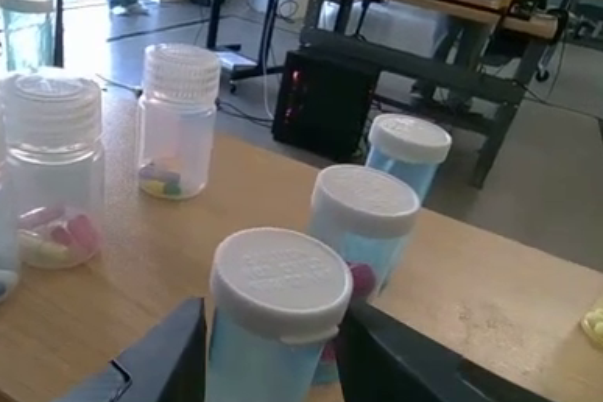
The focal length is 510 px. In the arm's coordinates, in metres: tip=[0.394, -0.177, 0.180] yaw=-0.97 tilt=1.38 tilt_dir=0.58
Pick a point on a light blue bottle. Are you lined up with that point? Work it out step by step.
Light blue bottle: at (264, 362)
Spot straight below the gripper: (278, 316)
Offset right in the image ≈ -0.005 m
Offset up in the image ≈ -0.016 m
Image right, in the arm's axes = (cos(yaw), sin(yaw)) = (cos(-0.97), sin(-0.97)) = (0.565, -0.825)
Image up, in the arm's axes = (-sin(yaw), cos(yaw)) = (0.825, 0.565)
Move = offset right × image right + offset up × image up = -0.005 × (0.565, -0.825) + (-0.016) × (0.825, 0.565) = (-0.016, -0.005) m
New position = tip + move = (0.394, -0.177) + (-0.016, -0.005) = (0.378, -0.182) m
Distance to move = √((-0.016)² + (-0.005)²) = 0.017 m
Lined up (within 0.02 m)? 0.017 < 0.02, so yes
